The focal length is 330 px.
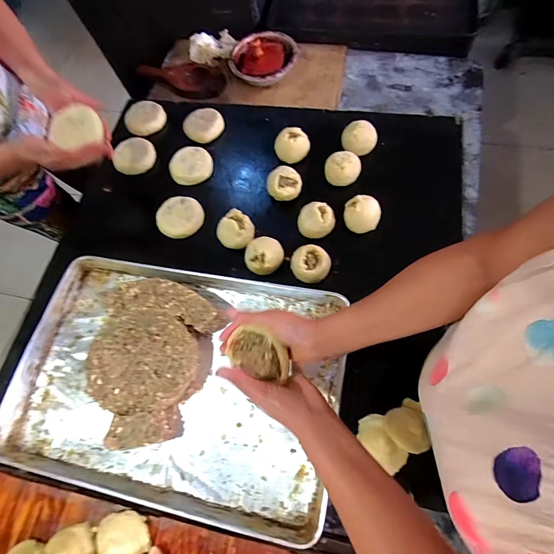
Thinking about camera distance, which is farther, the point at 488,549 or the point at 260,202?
the point at 260,202

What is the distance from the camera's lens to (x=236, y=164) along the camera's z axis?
83.7cm

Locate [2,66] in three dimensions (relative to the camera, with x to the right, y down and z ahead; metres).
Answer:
(-0.536, -0.411, 0.649)

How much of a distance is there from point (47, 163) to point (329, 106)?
70.5cm

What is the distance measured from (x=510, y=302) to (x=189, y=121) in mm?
839

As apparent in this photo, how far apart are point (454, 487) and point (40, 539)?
2.115 feet

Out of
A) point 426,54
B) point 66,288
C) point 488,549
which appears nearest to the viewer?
point 488,549

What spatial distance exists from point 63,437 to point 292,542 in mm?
455

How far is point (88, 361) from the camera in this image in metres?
0.609

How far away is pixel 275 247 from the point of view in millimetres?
676

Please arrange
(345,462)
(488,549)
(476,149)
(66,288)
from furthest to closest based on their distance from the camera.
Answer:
(476,149) → (66,288) → (345,462) → (488,549)

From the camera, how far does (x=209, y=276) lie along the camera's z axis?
0.662m

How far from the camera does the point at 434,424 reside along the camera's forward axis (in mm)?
307

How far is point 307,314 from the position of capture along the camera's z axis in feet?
2.140

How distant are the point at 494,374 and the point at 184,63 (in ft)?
3.513

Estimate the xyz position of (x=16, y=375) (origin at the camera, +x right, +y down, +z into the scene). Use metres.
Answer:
(-0.510, 0.193, 0.646)

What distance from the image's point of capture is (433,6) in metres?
0.966

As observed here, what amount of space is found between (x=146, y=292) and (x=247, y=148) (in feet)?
1.540

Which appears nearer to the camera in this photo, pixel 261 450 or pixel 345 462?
pixel 345 462

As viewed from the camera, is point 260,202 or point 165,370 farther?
point 260,202

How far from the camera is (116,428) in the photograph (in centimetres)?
55.6

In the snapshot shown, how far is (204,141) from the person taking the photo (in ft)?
2.840

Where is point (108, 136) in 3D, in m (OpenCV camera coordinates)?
(-0.333, -0.278, 0.653)
